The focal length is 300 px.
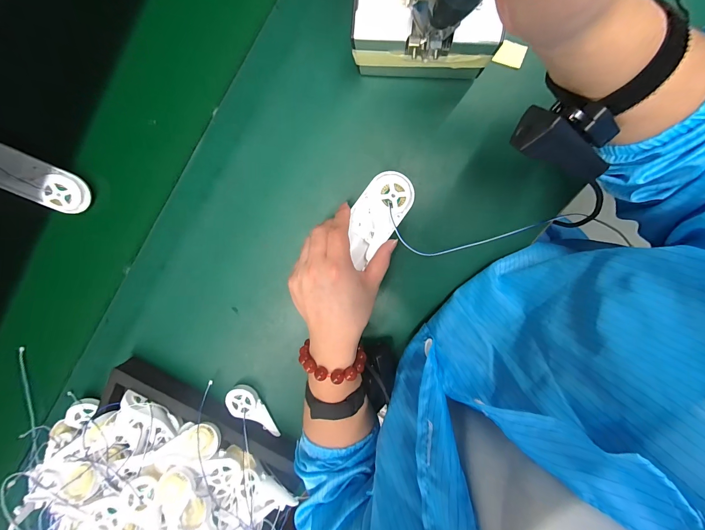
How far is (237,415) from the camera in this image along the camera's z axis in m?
0.426

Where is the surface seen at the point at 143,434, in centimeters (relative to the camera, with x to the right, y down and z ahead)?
(-28.8, 23.4, 42.0)

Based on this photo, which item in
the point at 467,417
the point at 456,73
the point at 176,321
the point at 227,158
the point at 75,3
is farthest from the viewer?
the point at 75,3

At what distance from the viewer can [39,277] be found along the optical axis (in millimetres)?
448

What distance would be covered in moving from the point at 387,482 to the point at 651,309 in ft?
0.724

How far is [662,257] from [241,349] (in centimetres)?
44.2

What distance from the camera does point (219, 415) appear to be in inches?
16.73

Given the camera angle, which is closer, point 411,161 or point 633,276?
point 633,276

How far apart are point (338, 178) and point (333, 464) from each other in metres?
0.327

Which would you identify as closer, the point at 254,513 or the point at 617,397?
the point at 617,397

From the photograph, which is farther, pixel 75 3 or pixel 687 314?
pixel 75 3

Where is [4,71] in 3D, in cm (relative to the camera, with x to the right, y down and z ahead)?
(-58.2, -32.4, 51.0)

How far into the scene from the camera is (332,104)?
0.342m

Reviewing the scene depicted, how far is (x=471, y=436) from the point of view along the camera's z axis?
9.35 inches

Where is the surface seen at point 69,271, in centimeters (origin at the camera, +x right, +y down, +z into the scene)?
(-44.0, 1.1, 47.4)

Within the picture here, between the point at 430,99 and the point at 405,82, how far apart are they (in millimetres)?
33

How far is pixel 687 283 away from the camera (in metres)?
0.181

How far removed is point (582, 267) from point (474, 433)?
0.542 ft

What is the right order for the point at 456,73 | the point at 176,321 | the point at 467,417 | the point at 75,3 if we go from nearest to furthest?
1. the point at 467,417
2. the point at 456,73
3. the point at 176,321
4. the point at 75,3

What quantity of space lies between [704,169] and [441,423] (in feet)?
0.846

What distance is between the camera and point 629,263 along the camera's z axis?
21.5cm

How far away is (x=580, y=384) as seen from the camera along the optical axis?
19.6cm

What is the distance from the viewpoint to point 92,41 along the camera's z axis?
24.73 inches
